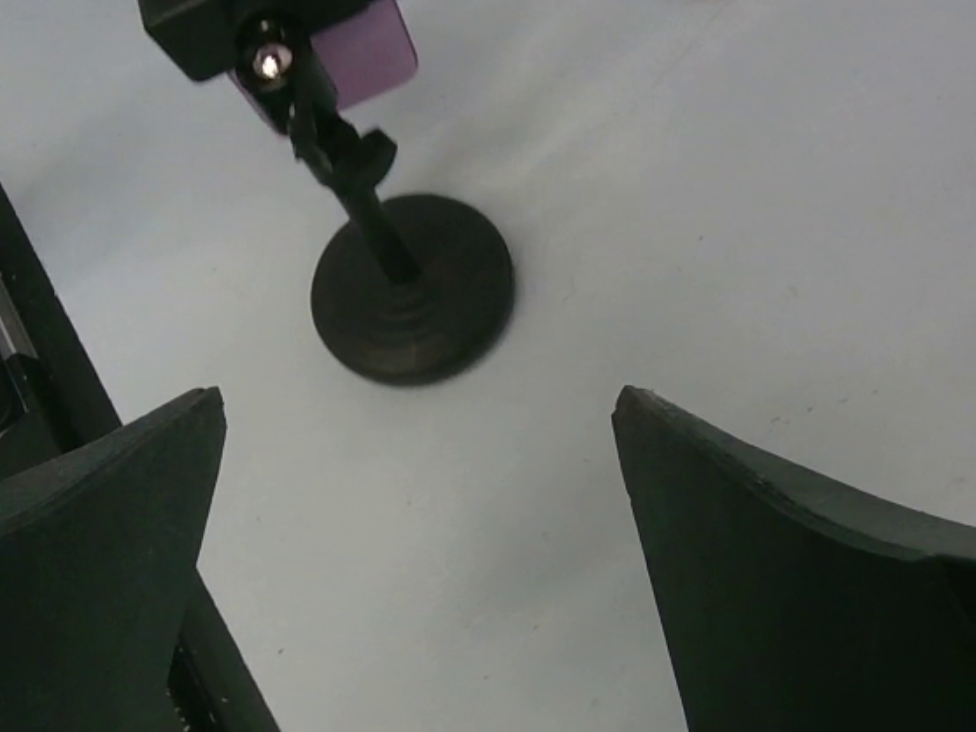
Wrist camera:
Of the slim purple-edged phone and the phone stand near (412, 293), the fingers are closer to the slim purple-edged phone.
